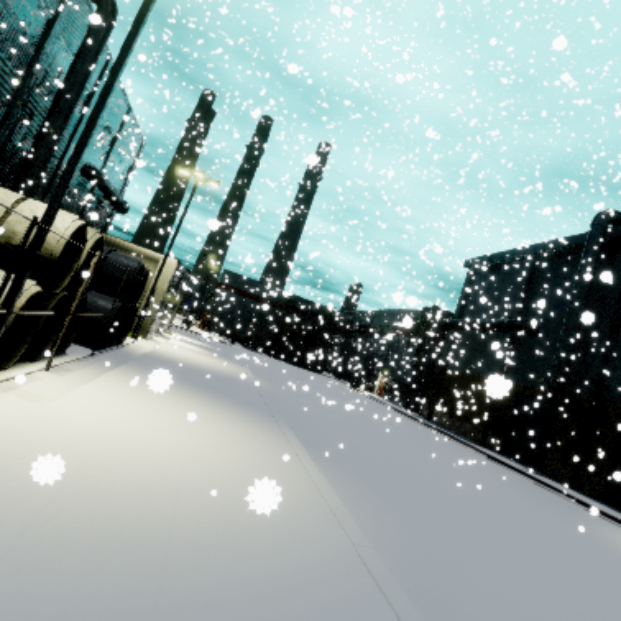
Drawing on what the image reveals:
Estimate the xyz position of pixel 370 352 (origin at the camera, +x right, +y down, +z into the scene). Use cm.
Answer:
(846, 551, 7126)

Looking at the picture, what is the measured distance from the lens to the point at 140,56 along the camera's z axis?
1185 cm

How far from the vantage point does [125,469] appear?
25.4ft

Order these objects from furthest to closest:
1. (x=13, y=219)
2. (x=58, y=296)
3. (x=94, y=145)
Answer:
(x=94, y=145), (x=58, y=296), (x=13, y=219)

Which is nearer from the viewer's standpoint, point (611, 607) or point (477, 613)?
point (477, 613)

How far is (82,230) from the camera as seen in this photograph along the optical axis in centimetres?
1373

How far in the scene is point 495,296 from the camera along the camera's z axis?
4381 cm

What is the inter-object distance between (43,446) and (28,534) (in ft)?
8.86

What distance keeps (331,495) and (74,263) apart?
8.98 metres

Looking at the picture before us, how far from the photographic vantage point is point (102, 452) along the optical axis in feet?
26.8

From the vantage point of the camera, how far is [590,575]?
37.9 ft

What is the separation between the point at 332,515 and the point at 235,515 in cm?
205

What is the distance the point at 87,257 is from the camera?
1617 centimetres

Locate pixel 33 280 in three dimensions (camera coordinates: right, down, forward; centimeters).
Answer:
(-611, -73, 1247)

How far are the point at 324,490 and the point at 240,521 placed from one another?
3140 mm

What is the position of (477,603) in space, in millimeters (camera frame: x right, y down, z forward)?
(2453, 4219, 7706)

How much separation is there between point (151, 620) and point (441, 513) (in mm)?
9822

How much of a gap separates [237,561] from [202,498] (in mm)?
1768

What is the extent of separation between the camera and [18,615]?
4.00 m

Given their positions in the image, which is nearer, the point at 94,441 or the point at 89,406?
the point at 94,441

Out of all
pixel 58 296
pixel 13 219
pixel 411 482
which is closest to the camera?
pixel 13 219

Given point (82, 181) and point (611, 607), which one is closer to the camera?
point (611, 607)

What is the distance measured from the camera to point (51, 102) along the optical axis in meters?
26.1
